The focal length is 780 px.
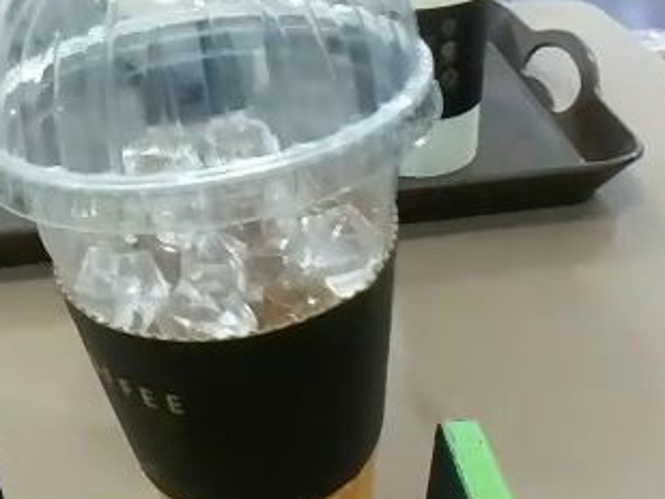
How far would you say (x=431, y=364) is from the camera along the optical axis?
29.0cm

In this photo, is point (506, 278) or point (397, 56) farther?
point (506, 278)

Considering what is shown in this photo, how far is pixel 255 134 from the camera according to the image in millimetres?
119

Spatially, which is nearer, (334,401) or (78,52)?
(78,52)

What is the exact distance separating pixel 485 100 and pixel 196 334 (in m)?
0.384

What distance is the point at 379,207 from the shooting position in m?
0.143

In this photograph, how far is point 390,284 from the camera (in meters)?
0.164

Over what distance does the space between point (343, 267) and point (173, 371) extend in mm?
37

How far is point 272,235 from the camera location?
0.422ft

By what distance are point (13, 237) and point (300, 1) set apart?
274 millimetres

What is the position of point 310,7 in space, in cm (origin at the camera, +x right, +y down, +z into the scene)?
(-0.3, -3.8, 12.0)

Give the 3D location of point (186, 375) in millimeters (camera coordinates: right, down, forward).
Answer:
(-27, 24, 144)

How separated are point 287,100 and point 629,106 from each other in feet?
1.325

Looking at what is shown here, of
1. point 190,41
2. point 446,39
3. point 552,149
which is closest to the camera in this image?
point 190,41

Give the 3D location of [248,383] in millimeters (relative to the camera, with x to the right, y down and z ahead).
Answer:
(-16, 26, 146)

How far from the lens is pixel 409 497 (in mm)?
238

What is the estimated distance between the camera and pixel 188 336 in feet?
0.455

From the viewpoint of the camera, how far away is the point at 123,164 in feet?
0.383

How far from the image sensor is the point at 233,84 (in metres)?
0.118

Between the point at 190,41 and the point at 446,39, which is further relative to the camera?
the point at 446,39

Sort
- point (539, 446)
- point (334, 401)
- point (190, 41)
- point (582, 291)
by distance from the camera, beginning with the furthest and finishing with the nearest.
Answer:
1. point (582, 291)
2. point (539, 446)
3. point (334, 401)
4. point (190, 41)
